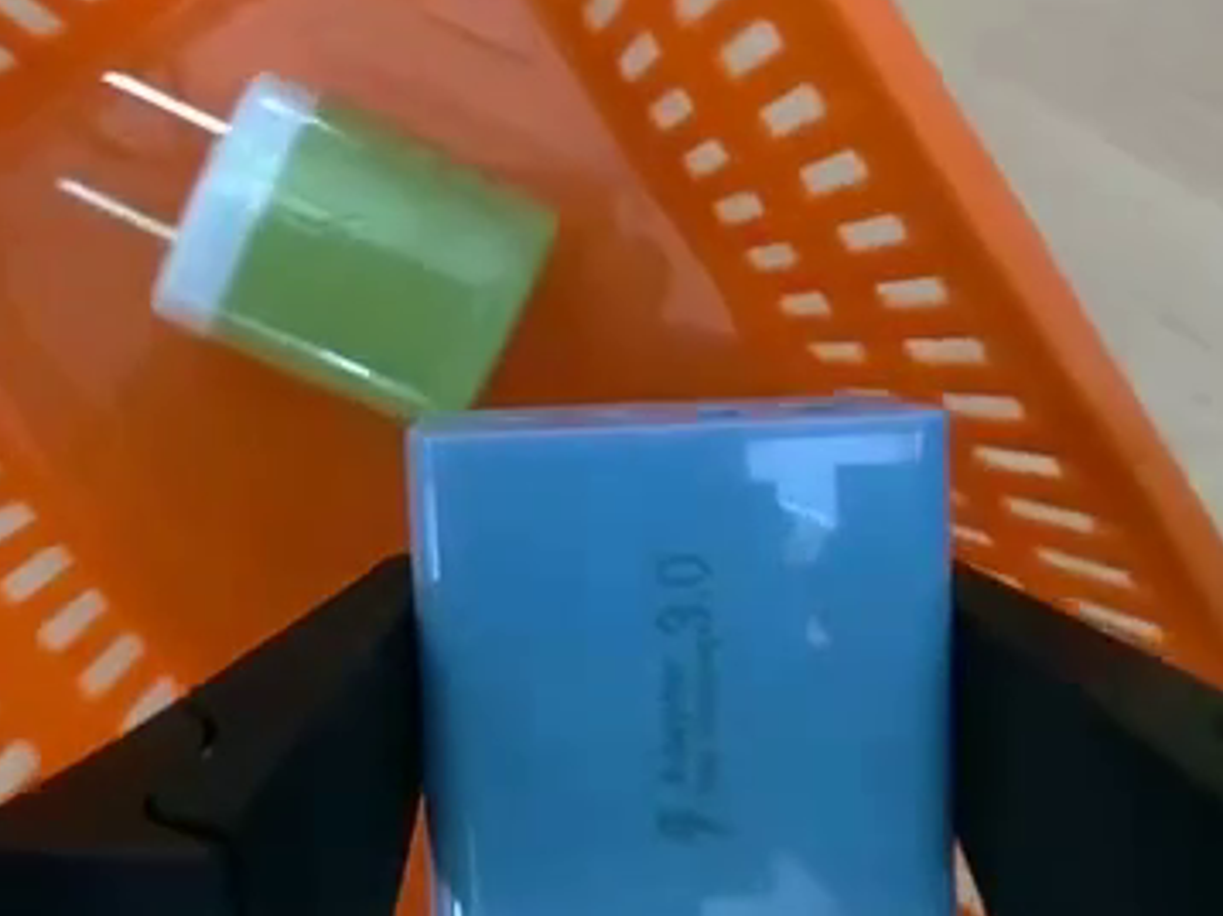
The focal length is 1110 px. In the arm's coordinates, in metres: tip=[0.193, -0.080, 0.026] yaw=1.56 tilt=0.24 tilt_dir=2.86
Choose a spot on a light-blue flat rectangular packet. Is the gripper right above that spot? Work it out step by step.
Light-blue flat rectangular packet: pixel (681, 705)
Going straight down, the gripper lands at: (693, 607)
Error right in the image ≈ -0.004 m
Error up in the image ≈ -0.002 m
Image right, in the arm's axes = (cos(yaw), sin(yaw)) = (cos(1.56), sin(1.56)) = (0.011, 1.000)
Image up, in the arm's axes = (-sin(yaw), cos(yaw)) = (-1.000, 0.011)
Move = error right · image right + error up · image up = -0.004 · (0.011, 1.000) + (-0.002) · (-1.000, 0.011) = (0.002, -0.004) m
New position = tip + move = (0.193, -0.080) + (0.002, -0.004) = (0.195, -0.084) m
Distance to move = √(0.002² + (-0.004)²) = 0.004 m
Lined up (within 0.02 m)? 0.004 < 0.02, so yes
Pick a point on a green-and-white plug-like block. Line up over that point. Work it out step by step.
Green-and-white plug-like block: pixel (353, 258)
Going straight down, the gripper lands at: (693, 607)
Error right in the image ≈ -0.035 m
Error up in the image ≈ 0.034 m
Image right, in the arm's axes = (cos(yaw), sin(yaw)) = (cos(1.56), sin(1.56)) = (0.011, 1.000)
Image up, in the arm's axes = (-sin(yaw), cos(yaw)) = (-1.000, 0.011)
Move = error right · image right + error up · image up = -0.035 · (0.011, 1.000) + 0.034 · (-1.000, 0.011) = (-0.034, -0.035) m
New position = tip + move = (0.193, -0.080) + (-0.034, -0.035) = (0.159, -0.115) m
Distance to move = √((-0.034)² + (-0.035)²) = 0.049 m
Lined up before the move (within 0.02 m)? 0.049 ≥ 0.02, so no
